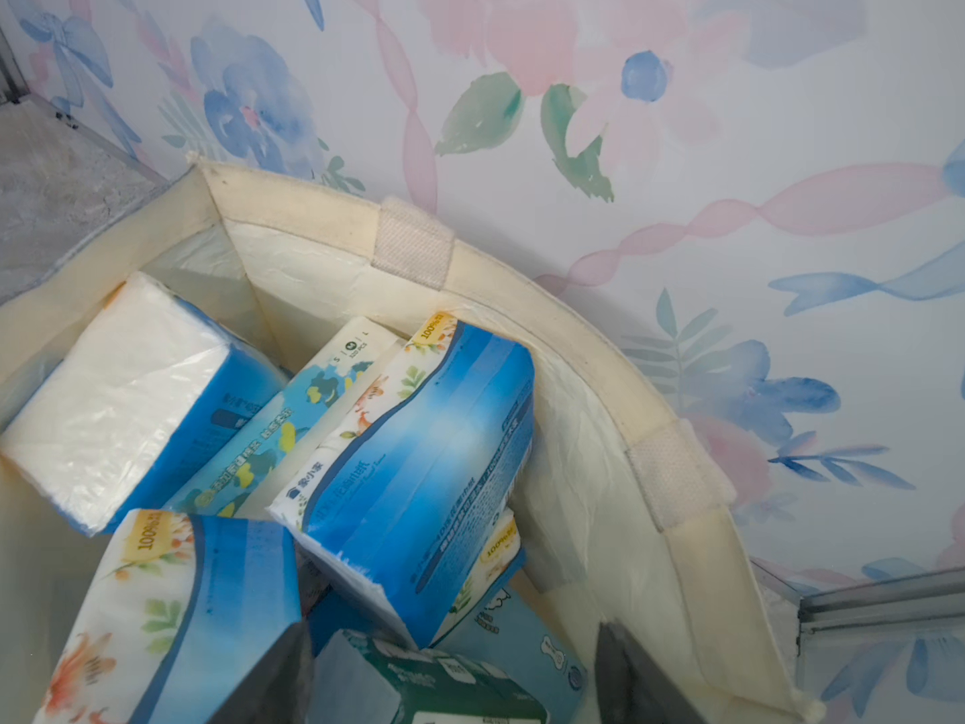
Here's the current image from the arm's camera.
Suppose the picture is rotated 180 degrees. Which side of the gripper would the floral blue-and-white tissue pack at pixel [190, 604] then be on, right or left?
right
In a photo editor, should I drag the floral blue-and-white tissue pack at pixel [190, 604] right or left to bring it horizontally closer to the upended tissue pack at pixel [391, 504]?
right
